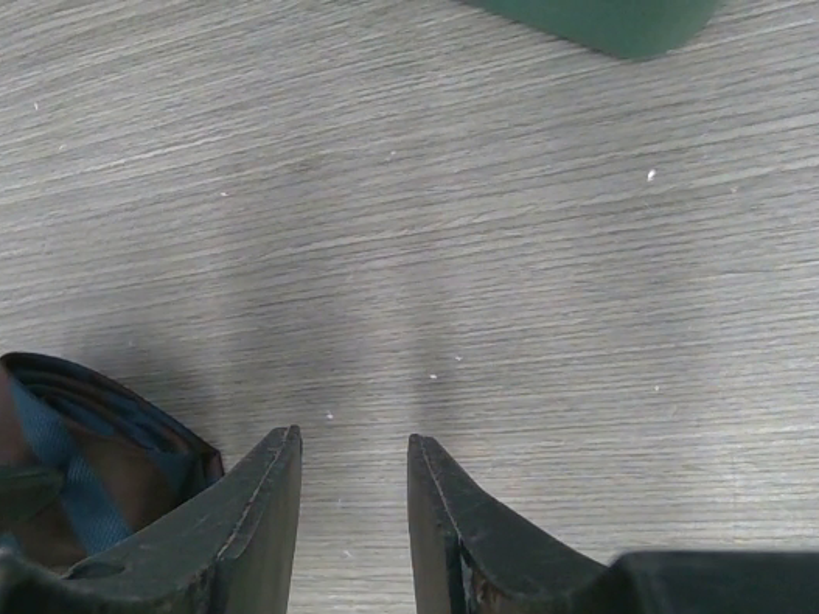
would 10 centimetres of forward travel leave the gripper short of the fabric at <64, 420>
Nope.
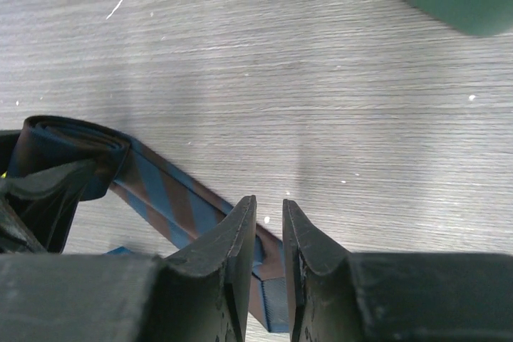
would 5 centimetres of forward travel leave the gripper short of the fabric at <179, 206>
Yep.
